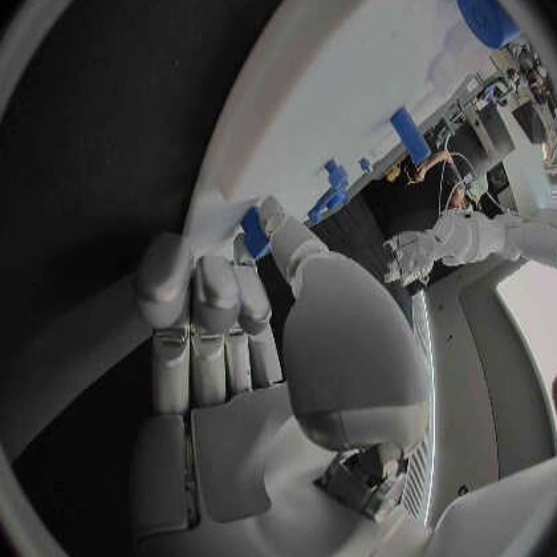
the point at x=439, y=277 depth from viewpoint: 215.5 cm.
the point at x=409, y=141 depth value: 9.7 cm.
the point at x=411, y=308 camera depth: 231.7 cm.
nearest to cam (the point at x=406, y=143|the point at x=362, y=211): The point at x=406, y=143.
range to the point at x=280, y=155: 6.6 cm.
